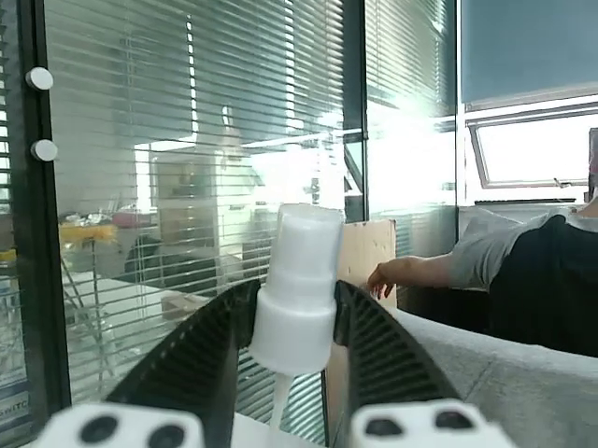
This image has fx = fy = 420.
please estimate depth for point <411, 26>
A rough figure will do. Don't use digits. fifty-four inches
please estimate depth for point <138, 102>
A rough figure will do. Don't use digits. twenty-eight inches
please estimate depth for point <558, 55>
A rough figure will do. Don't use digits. fifty-nine inches
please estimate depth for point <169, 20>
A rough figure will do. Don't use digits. thirty inches
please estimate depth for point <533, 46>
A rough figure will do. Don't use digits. sixty inches
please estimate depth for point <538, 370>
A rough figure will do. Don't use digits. fifteen inches
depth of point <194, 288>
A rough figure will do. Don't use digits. thirty-three inches
